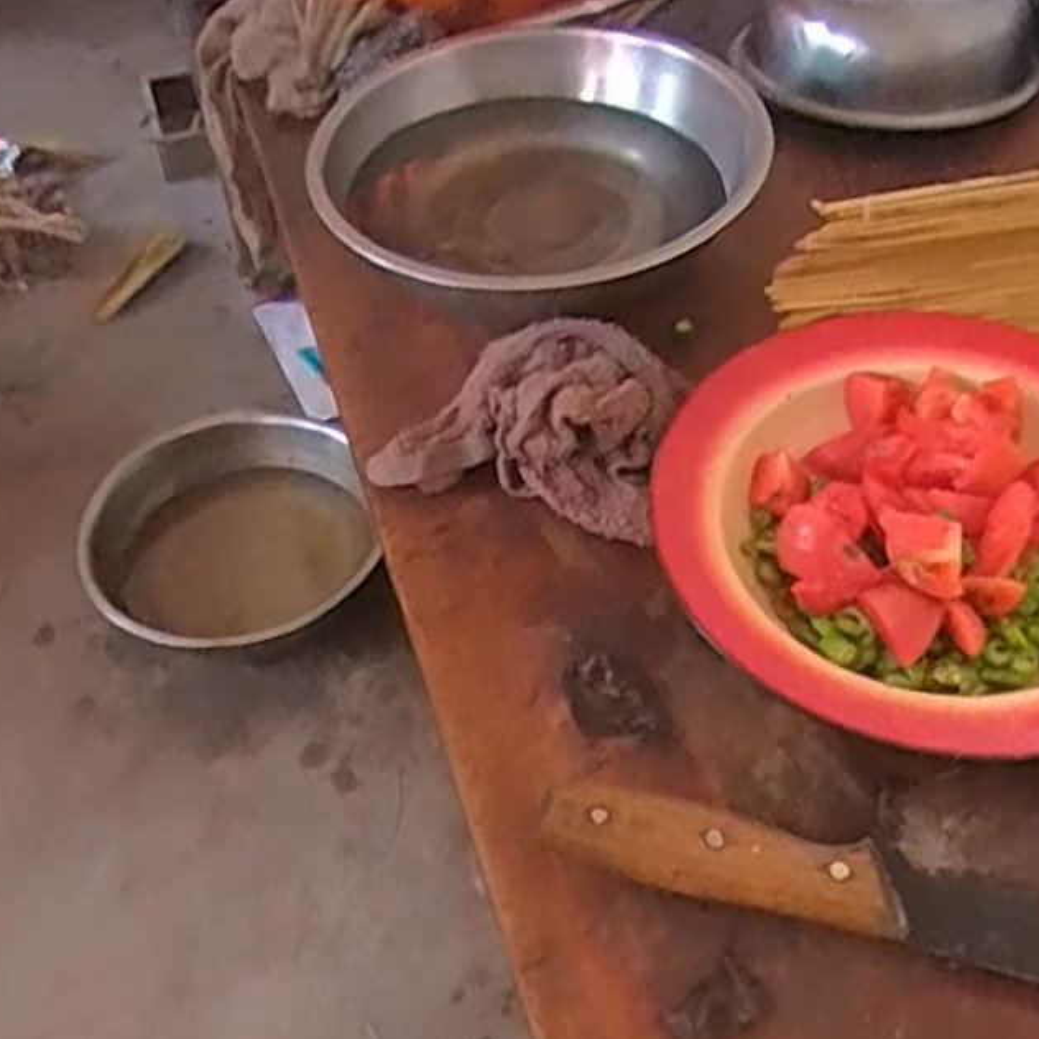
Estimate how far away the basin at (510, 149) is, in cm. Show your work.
Edges: (316, 214), (769, 114)
Actual size ≈ 23.8 cm
Apparent size = √((769 - 316)² + (214 - 114)²) = 464 px
Focal length ≈ 1140 px
Distance from the camera = focal length × actual size / apparent size = 1140 × 23.8 / 464 = 58.5 cm
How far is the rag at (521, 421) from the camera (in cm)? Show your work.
Edges: (366, 464), (651, 529)
Actual size ≈ 13.4 cm
Apparent size = √((651 - 366)² + (529 - 464)²) = 292 px
Distance from the camera = focal length × actual size / apparent size = 1140 × 13.4 / 292 = 52.3 cm
